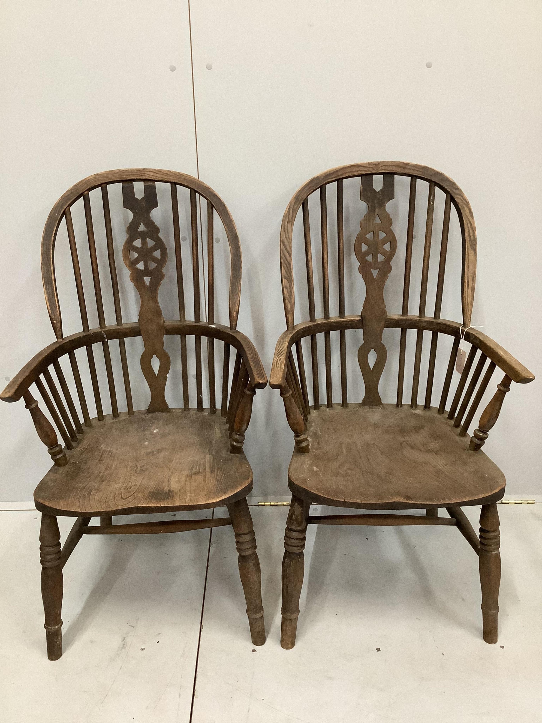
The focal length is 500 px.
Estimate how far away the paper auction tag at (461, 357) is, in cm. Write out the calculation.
Edge pixels: (463, 340), (458, 372)
Actual span ≈ 9.8 cm
Span in pixels = √((463 - 458)² + (372 - 340)²) = 32 px
Depth = focal length × actual span / span in pixels = 500 × 9.8 / 32 = 153.1 cm
